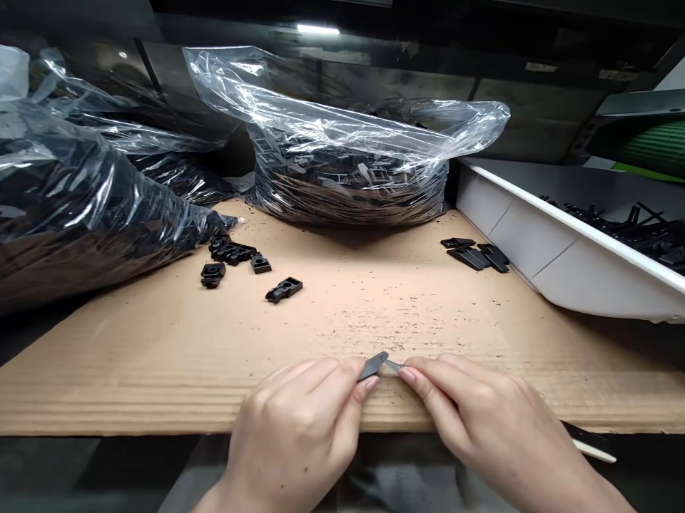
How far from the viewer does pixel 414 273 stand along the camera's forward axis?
0.287 m

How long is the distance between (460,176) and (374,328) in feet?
1.451

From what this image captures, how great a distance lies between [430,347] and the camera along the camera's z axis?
0.661 feet

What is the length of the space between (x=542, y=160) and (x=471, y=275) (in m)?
0.455

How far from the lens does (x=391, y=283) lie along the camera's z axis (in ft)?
0.888

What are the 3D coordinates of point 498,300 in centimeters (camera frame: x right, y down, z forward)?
(18.1, 6.8, 25.2)

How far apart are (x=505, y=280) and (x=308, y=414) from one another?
0.951 feet

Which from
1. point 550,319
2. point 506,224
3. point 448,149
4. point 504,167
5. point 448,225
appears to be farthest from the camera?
point 504,167

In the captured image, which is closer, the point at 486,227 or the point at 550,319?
the point at 550,319

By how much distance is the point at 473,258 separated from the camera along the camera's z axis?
0.307 meters

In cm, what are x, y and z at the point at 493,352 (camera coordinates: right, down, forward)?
(13.7, 11.6, 19.8)

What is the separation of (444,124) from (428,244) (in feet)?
0.744

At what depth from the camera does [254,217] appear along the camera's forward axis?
0.394 metres

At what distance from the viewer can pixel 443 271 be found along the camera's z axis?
0.292 metres

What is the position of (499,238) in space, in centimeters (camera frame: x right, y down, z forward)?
(23.9, -3.7, 33.0)

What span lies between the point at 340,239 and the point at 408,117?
0.832 feet

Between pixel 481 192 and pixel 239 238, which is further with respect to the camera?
pixel 481 192

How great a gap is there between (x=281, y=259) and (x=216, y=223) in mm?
117

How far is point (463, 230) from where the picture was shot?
39.1cm

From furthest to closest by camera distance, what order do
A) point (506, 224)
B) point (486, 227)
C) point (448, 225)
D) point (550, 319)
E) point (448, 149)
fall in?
point (448, 225)
point (486, 227)
point (506, 224)
point (550, 319)
point (448, 149)

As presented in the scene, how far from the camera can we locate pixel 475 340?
0.208 m

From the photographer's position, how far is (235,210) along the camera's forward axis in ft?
1.359

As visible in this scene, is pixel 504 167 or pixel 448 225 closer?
pixel 448 225
